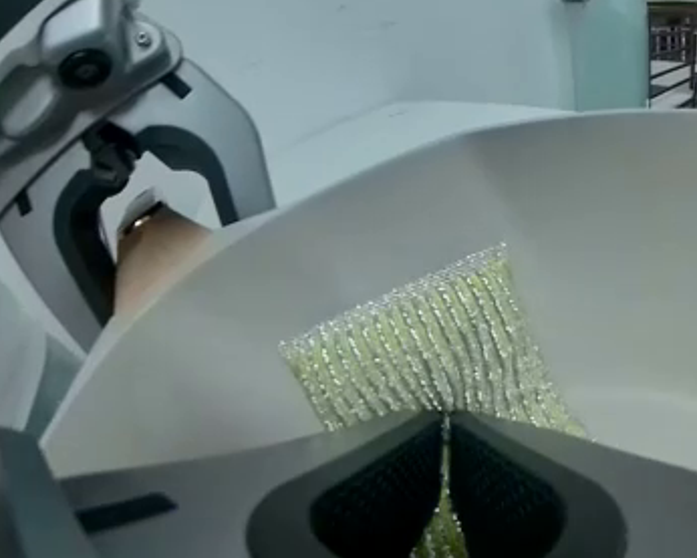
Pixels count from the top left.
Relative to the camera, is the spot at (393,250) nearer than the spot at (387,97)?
Yep.
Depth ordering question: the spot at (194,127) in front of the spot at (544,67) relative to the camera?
Yep.
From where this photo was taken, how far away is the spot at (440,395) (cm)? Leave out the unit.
11.2
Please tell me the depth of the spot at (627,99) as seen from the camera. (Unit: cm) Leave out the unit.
99.8
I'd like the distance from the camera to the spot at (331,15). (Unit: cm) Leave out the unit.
72.2
